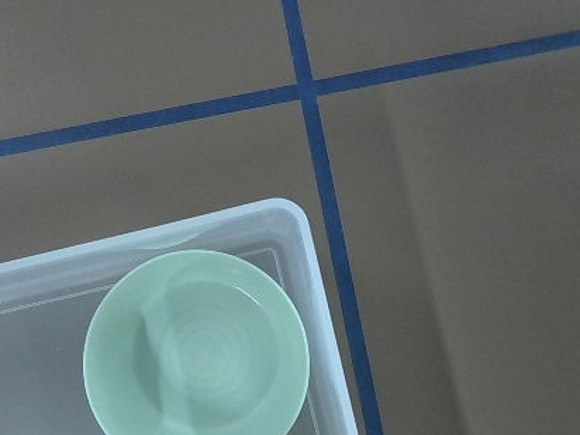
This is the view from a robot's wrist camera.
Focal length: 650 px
pixel of the mint-green bowl: (197, 362)
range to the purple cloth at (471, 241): Not in this picture
camera depth of the translucent white box at (52, 259): 0.29 m
